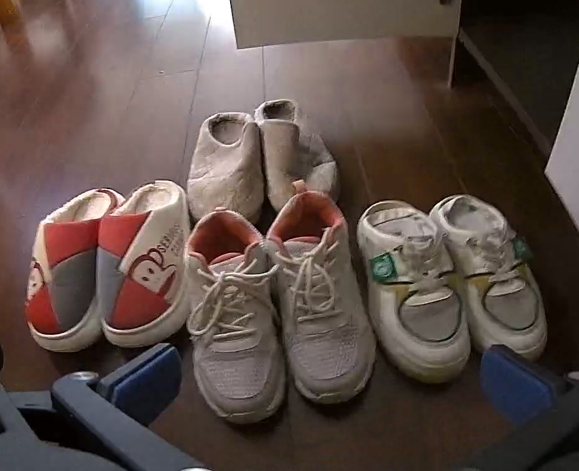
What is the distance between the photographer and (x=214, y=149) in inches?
26.47

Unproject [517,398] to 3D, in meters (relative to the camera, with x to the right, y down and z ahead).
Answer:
(0.051, 0.037, 0.092)

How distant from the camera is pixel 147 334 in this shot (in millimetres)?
489

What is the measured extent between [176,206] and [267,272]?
17.0cm

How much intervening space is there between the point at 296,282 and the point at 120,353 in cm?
23.7

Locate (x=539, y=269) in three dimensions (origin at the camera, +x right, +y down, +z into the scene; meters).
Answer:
(0.326, 0.044, 0.547)

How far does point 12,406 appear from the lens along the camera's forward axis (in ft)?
0.239

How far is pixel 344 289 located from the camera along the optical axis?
0.457m

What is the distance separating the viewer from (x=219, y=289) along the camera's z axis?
1.482 feet

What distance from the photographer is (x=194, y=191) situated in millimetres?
627

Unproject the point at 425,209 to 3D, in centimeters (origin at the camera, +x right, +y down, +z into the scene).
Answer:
(18.9, -3.7, 63.3)

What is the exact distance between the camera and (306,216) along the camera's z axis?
52.1cm

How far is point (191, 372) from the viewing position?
0.494 meters

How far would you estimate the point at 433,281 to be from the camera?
0.465 metres

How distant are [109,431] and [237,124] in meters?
0.710

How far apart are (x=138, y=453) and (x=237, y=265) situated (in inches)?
15.96

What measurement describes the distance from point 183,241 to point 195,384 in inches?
6.69
